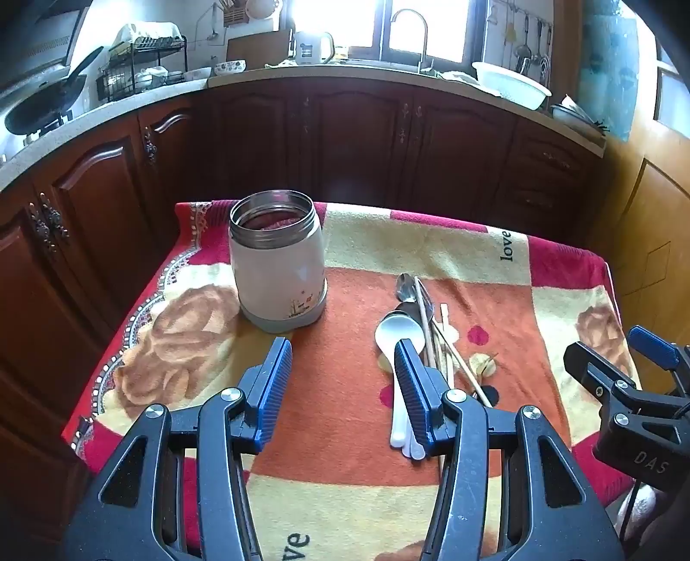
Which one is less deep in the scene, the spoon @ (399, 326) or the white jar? The white jar.
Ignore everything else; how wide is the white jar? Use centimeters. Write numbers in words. Nine centimetres.
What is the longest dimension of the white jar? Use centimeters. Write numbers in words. Fifteen centimetres.
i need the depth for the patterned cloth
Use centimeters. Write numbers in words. Eighteen centimetres.
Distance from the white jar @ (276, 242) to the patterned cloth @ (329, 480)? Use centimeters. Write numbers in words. Twenty-one centimetres.
